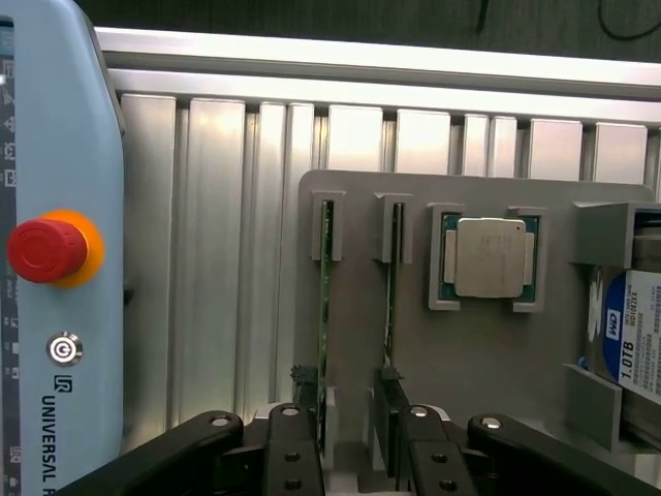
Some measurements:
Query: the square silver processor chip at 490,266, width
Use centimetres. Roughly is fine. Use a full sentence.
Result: The estimated width of the square silver processor chip at 490,266 is 4 cm.
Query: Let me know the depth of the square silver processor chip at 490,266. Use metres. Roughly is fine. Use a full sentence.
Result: From the viewpoint of this photo, the square silver processor chip at 490,266 is 0.22 m away.
